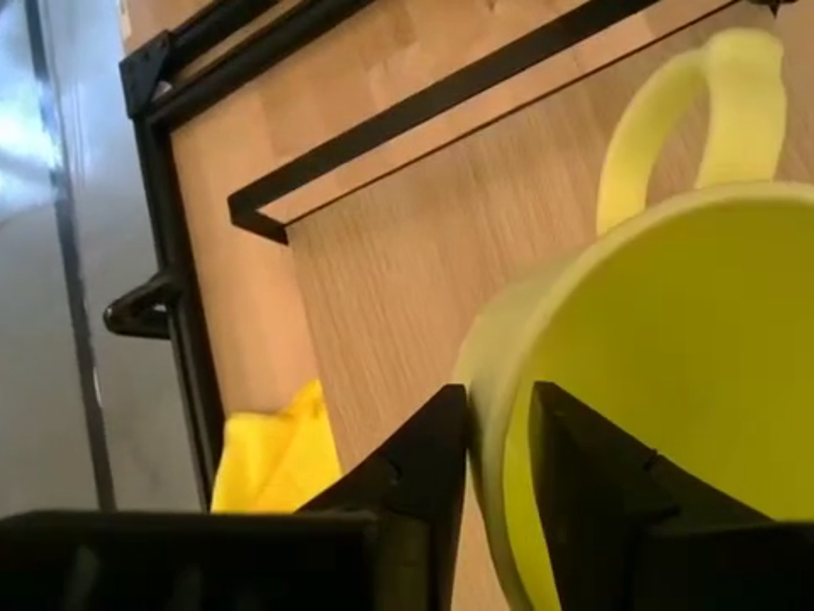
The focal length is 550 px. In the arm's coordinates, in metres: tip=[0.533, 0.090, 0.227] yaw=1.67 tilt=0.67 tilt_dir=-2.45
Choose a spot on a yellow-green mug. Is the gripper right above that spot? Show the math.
Yellow-green mug: at (758, 323)
Where the gripper would land: (627, 416)
Error right in the image ≈ 0.050 m
Error up in the image ≈ 0.019 m
Image right, in the arm's axes = (cos(yaw), sin(yaw)) = (cos(1.67), sin(1.67)) = (-0.099, 0.995)
Image up, in the arm's axes = (-sin(yaw), cos(yaw)) = (-0.995, -0.099)
Move = error right · image right + error up · image up = 0.050 · (-0.099, 0.995) + 0.019 · (-0.995, -0.099) = (-0.024, 0.048) m
Target = tip + move = (0.533, 0.090) + (-0.024, 0.048) = (0.509, 0.138) m
Distance to move = √((-0.024)² + 0.048²) = 0.054 m
Lined up (within 0.02 m)? 0.054 ≥ 0.02, so no
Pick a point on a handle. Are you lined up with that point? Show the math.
Handle: at (733, 65)
Where the gripper would land: (627, 416)
Error right in the image ≈ 0.048 m
Error up in the image ≈ 0.064 m
Image right, in the arm's axes = (cos(yaw), sin(yaw)) = (cos(1.67), sin(1.67)) = (-0.099, 0.995)
Image up, in the arm's axes = (-sin(yaw), cos(yaw)) = (-0.995, -0.099)
Move = error right · image right + error up · image up = 0.048 · (-0.099, 0.995) + 0.064 · (-0.995, -0.099) = (-0.068, 0.041) m
Target = tip + move = (0.533, 0.090) + (-0.068, 0.041) = (0.465, 0.131) m
Distance to move = √((-0.068)² + 0.041²) = 0.079 m
Lined up (within 0.02 m)? 0.079 ≥ 0.02, so no
